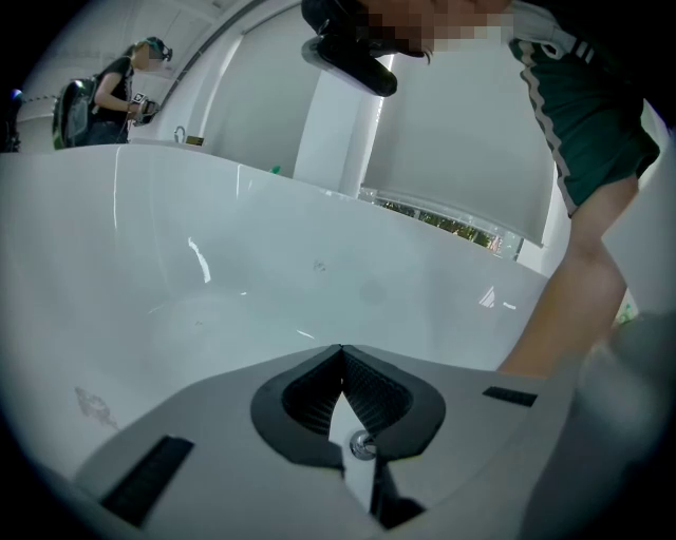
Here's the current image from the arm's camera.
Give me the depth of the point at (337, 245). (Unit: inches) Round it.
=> Depth: 16 inches.
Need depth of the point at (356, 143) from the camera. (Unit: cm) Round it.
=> Close to 44 centimeters.
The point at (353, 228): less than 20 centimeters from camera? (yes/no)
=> no
